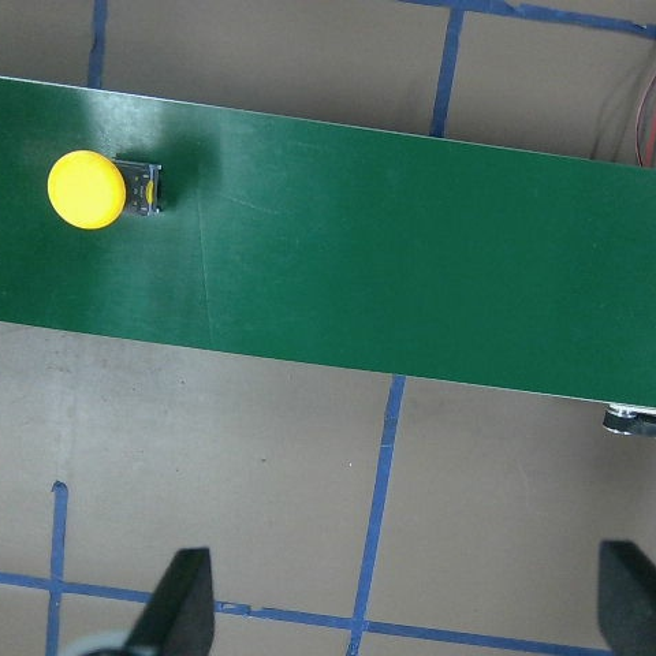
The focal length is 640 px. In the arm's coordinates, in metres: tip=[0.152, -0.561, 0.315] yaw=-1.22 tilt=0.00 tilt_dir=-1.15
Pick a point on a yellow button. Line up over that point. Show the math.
Yellow button: pixel (85, 183)
Going straight down, the gripper lands at: (372, 376)
Error right in the image ≈ -0.154 m
Error up in the image ≈ 0.118 m
Image right, in the arm's axes = (cos(yaw), sin(yaw)) = (cos(-1.22), sin(-1.22)) = (0.344, -0.939)
Image up, in the arm's axes = (-sin(yaw), cos(yaw)) = (0.939, 0.344)
Move = error right × image right + error up × image up = -0.154 × (0.344, -0.939) + 0.118 × (0.939, 0.344) = (0.058, 0.185) m
Target = tip + move = (0.152, -0.561) + (0.058, 0.185) = (0.210, -0.376) m
Length of the move = √(0.058² + 0.185²) = 0.194 m
Lined up to begin with (within 0.02 m)? 0.194 ≥ 0.02, so no
